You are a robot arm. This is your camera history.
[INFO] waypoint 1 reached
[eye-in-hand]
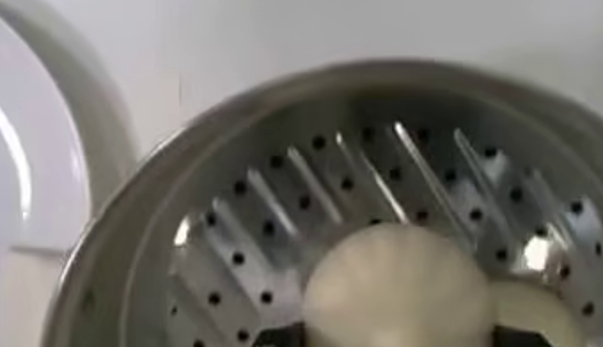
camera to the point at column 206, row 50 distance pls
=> 43.9 centimeters.
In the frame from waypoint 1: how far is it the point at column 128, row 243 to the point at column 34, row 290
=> 4.4 centimeters.
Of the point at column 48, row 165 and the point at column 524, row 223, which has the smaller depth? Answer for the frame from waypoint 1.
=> The point at column 524, row 223.
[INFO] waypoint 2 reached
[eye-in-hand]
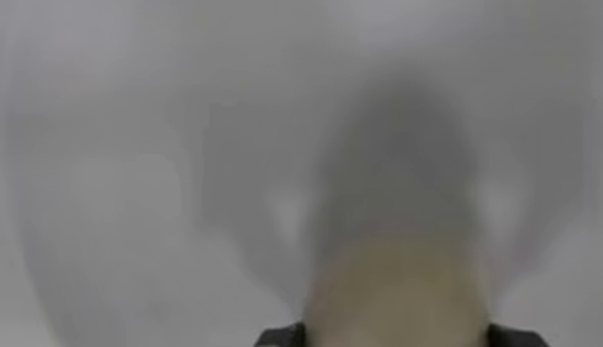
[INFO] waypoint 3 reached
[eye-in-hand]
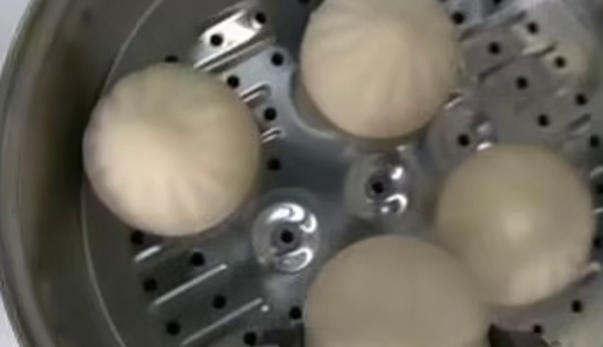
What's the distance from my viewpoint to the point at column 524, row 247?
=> 24.1 centimeters.
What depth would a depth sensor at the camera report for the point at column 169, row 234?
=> 27.0 centimeters.
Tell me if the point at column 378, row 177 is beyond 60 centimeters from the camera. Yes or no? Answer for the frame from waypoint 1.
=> No.
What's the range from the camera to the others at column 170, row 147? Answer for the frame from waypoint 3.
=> 24.6 centimeters.
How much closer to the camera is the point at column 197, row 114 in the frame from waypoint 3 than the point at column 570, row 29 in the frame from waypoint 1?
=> 16.2 centimeters.
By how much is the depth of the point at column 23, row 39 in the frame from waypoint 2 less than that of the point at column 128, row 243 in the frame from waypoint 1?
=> 4.5 centimeters.
